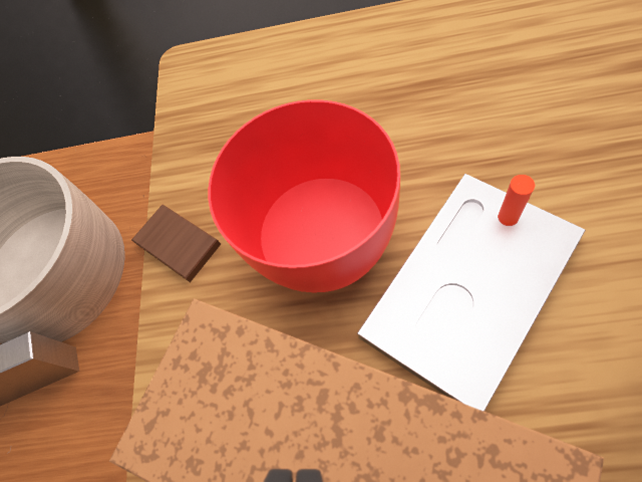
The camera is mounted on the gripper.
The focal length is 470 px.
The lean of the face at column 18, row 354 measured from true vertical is 90°.
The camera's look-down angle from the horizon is 64°.
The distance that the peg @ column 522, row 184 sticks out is 38 millimeters.
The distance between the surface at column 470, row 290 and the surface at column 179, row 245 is 189 millimeters.
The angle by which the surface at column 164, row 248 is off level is 0°.
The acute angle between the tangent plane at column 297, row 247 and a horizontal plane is 0°.
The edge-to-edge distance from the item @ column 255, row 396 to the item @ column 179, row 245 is 59 millimeters.
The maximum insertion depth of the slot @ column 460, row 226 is 4 millimeters.
